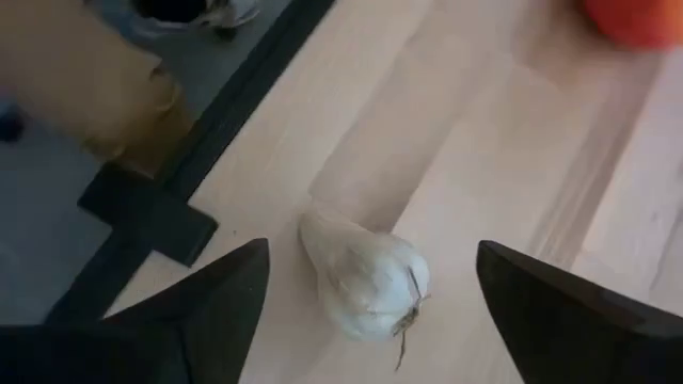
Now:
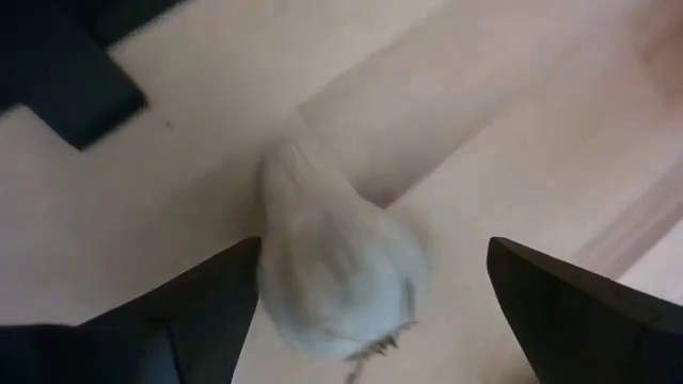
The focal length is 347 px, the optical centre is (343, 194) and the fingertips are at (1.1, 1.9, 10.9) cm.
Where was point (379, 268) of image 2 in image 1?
[387, 265]
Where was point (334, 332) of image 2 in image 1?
[375, 312]
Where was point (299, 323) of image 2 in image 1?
[350, 315]
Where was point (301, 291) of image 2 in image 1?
[345, 294]
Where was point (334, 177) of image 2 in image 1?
[345, 223]
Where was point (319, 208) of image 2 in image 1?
[342, 245]
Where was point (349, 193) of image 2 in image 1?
[357, 229]
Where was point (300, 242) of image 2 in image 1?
[337, 269]
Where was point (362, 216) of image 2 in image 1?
[368, 239]
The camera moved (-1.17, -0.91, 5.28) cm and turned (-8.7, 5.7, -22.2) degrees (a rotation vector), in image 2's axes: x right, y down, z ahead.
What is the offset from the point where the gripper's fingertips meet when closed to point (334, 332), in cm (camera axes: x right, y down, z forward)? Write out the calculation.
Match in image 1: (375, 312)
Lens distortion: small
Without the rotation = (375, 312) rotated by (8.7, -5.7, 22.2) degrees = (305, 254)
Parallax in y = 254 - 332 = -78 px
Pixels from centre = 254 - 194 = 60 px
Depth = (focal length · move down - pixels from centre · move ahead) / parallax = (347 · (-0.91) - 60 · 5.28) / (-78) = (-315.77 - 316.8) / (-78) = -632.57 / (-78) = 8.1 cm
Right of the camera = (x - centre x) · depth / focal length = (334 - 343) · 8.1 / 347 = -0.2 cm
Down from the camera = (y - centre y) · depth / focal length = (332 - 194) · 8.1 / 347 = 3.2 cm
From the fingertips = (right, down, depth) - fingertips = (-0.2, 3.2, 8.1) - (1.1, 1.9, 10.9) = (-1.3, 1.3, -2.8) cm
Between the fingers? maybe
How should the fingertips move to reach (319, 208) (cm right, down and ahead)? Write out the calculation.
Match in image 1: (342, 245)
Lens distortion: small
Without the rotation = (342, 245) rotated by (8.7, -5.7, 22.2) degrees = (299, 183)
Parallax in y = 183 - 208 = -25 px
Pixels from centre = 183 - 194 = -11 px
Depth = (focal length · move down - pixels from centre · move ahead) / parallax = (347 · (-0.91) - (-11) · 5.28) / (-25) = (-315.77 - (-58.08)) / (-25) = -257.69 / (-25) = 10.3 cm
Right of the camera = (x - centre x) · depth / focal length = (319 - 343) · 10.3 / 347 = -0.7 cm
Down from the camera = (y - centre y) · depth / focal length = (208 - 194) · 10.3 / 347 = 0.4 cm
From the fingertips = (right, down, depth) - fingertips = (-0.7, 0.4, 10.3) - (1.1, 1.9, 10.9) = (-1.8, -1.5, -0.6) cm
Between the fingers? maybe
